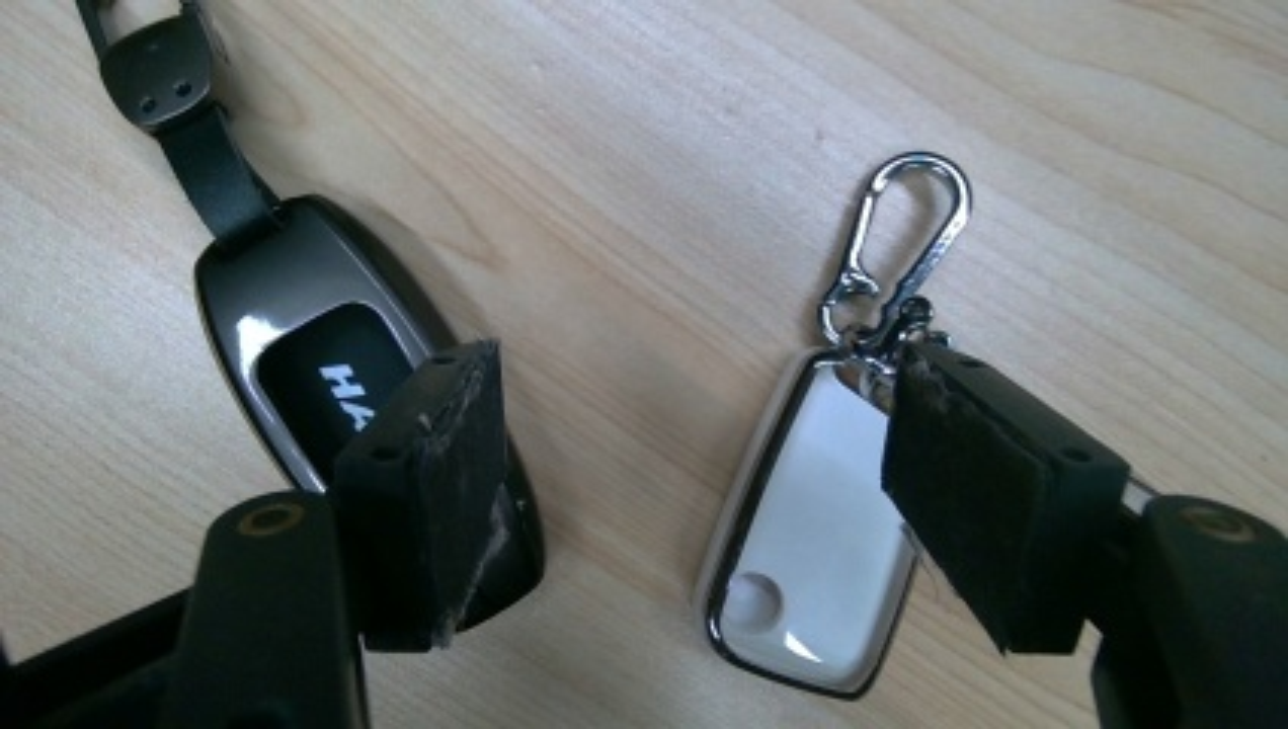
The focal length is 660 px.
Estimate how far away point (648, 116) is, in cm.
14.1
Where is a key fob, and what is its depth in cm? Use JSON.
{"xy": [812, 557], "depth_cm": 13.5}
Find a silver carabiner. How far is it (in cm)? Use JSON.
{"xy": [855, 338], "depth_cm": 13.8}
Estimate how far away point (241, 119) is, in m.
0.135
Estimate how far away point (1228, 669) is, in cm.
4.7
